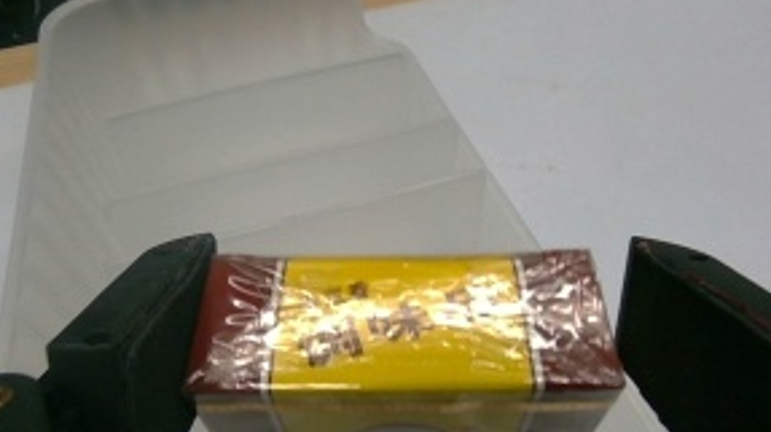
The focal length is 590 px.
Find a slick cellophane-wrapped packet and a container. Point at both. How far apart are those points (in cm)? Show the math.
Slick cellophane-wrapped packet: pixel (404, 385), depth ~ 8.7 cm
Container: pixel (237, 122), depth ~ 24.3 cm
Difference in the image plane ~ 9.2 cm
Depth difference = 24.3 - 8.7 = 15.6 cm
Total distance = sqrt(difference in the image plane**2 + depth difference**2) = sqrt(9.2**2 + 15.6**2) = 18.1 cm
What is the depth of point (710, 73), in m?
0.327
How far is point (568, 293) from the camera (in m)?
0.082
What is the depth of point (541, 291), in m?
0.083
